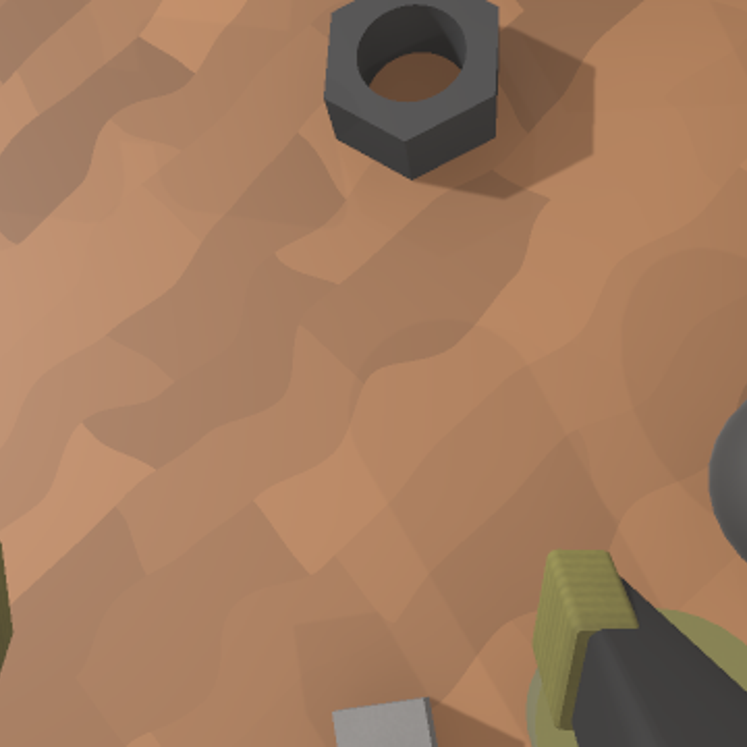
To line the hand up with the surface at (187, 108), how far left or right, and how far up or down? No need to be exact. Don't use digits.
left: one inch, up: one inch
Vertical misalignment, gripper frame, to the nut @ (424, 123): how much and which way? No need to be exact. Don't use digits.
up: one inch
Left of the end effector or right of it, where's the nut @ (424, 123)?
right
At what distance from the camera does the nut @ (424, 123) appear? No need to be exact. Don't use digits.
nine inches
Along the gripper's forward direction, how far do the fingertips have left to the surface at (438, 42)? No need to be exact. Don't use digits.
six inches
